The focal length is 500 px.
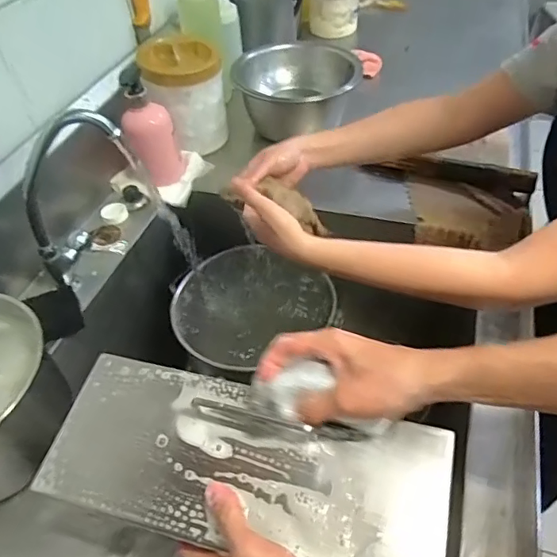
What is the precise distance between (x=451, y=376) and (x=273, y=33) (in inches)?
39.48

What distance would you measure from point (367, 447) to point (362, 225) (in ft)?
1.437

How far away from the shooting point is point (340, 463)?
409 millimetres

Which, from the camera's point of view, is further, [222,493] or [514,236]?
[514,236]

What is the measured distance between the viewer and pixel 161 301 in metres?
0.885

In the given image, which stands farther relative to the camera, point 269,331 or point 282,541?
point 269,331

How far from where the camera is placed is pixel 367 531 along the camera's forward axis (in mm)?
378

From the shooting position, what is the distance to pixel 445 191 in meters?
0.808

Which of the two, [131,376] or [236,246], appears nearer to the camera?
[131,376]

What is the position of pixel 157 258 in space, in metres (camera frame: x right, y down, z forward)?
(-0.212, -0.035, 0.870)

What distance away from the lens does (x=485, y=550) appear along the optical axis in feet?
1.496

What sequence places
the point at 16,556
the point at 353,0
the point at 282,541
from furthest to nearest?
the point at 353,0, the point at 16,556, the point at 282,541

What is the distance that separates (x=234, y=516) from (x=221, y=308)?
0.428 m

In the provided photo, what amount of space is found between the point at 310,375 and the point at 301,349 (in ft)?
0.085

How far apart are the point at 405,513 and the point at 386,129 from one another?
1.643 ft

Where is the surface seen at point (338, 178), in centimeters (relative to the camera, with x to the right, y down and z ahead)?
(10.1, -17.0, 84.0)

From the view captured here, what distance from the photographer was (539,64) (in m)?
0.634

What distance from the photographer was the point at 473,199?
2.590 feet

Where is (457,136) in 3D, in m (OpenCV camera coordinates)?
(0.256, -0.204, 0.710)

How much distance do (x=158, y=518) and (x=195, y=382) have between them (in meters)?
0.117

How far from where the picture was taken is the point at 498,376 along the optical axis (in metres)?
0.380

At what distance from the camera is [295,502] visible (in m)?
0.391

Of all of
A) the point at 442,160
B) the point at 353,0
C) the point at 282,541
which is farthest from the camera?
the point at 353,0
